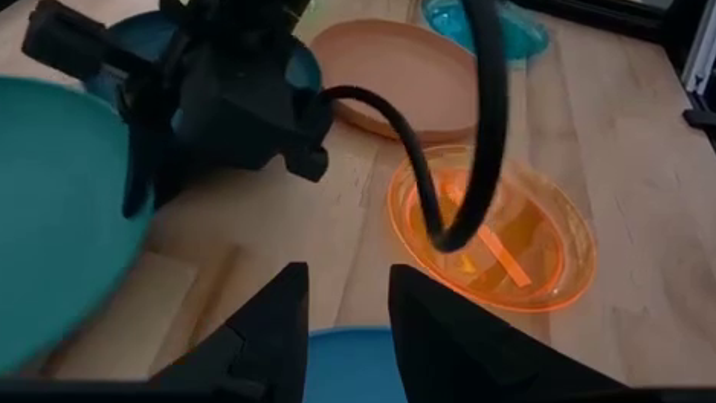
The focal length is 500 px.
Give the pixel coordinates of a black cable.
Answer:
(490, 101)

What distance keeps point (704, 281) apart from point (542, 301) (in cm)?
15.2

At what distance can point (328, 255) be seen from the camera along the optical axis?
1.082ft

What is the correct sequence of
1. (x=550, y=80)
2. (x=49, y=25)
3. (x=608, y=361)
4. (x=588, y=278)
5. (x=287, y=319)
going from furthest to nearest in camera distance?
(x=550, y=80) > (x=588, y=278) > (x=608, y=361) > (x=49, y=25) > (x=287, y=319)

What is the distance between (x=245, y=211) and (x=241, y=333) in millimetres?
274

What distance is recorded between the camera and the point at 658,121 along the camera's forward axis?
560 mm

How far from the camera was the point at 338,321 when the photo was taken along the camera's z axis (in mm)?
297

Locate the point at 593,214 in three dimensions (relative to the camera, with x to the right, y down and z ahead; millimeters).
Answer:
(194, 11, 429)

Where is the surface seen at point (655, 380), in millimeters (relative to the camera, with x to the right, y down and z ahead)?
(187, 114, 329)

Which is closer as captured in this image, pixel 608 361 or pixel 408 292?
pixel 408 292

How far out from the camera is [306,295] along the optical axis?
0.090m

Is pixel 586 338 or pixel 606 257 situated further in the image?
pixel 606 257

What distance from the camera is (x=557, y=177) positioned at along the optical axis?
452 millimetres

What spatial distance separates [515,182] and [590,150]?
11.1 cm

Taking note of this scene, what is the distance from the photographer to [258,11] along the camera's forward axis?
0.768ft

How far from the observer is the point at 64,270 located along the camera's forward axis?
10.39 inches

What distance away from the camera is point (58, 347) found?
0.798 ft

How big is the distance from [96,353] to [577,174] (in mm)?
408
